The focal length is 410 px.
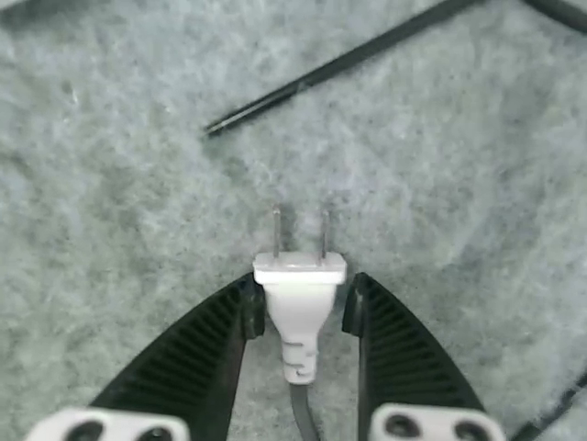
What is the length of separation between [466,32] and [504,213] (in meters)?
0.052

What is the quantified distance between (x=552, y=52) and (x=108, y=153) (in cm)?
11.6

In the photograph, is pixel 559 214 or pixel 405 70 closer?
pixel 405 70

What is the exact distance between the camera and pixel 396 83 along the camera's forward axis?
10.5 centimetres

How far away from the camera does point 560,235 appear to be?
12.8 cm

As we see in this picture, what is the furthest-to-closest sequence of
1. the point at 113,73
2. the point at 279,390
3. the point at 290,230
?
the point at 279,390
the point at 290,230
the point at 113,73

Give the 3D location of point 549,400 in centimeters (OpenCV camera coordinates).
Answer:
(9.4, 6.8, 15.6)

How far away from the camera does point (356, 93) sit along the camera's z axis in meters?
0.105

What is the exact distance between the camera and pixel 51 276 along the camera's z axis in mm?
117

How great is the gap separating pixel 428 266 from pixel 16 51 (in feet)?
0.399

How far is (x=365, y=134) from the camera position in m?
0.109

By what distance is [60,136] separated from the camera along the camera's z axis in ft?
0.336

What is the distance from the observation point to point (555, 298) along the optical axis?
0.137 m

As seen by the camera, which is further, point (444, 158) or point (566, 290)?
point (566, 290)

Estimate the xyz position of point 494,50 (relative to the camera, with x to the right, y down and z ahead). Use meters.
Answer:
(0.048, -0.043, 0.104)

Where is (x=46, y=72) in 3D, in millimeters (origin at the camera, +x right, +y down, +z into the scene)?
(-60, -35, 97)

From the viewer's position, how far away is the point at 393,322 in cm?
10.3

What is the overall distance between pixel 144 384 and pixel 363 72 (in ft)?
0.284

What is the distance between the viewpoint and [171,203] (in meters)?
0.112

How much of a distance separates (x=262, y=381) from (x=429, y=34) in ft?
0.378

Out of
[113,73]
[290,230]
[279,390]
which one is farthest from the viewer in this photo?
[279,390]

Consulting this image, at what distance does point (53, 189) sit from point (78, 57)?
1.35 inches

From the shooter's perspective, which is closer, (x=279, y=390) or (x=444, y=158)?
(x=444, y=158)
